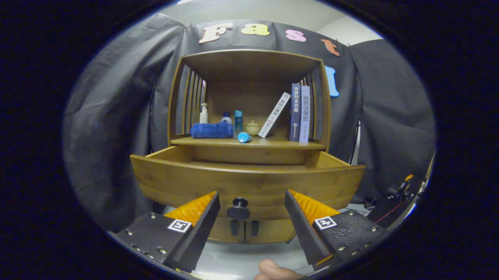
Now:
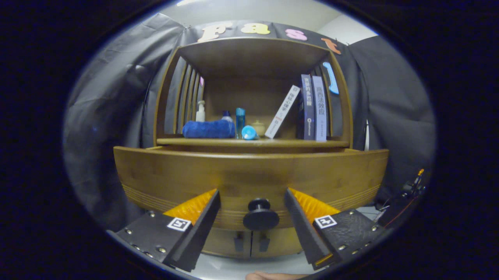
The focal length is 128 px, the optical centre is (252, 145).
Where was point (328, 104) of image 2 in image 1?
[314, 110]
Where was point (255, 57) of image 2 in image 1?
[252, 65]
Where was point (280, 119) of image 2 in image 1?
[271, 122]
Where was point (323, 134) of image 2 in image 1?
[306, 137]
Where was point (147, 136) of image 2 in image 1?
[155, 133]
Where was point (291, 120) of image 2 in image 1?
[282, 121]
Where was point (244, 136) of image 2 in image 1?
[239, 140]
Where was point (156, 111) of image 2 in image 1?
[168, 117]
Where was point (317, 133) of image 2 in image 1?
[300, 136]
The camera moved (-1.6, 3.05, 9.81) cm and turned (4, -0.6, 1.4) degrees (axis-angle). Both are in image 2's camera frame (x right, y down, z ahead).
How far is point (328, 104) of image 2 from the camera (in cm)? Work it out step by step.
Match in image 1: (314, 110)
Lens distortion: too large to triangulate
Depth ≈ 37.3 cm
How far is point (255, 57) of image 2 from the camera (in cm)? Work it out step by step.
Match in image 1: (252, 65)
Lens distortion: too large to triangulate
Depth ≈ 39.3 cm
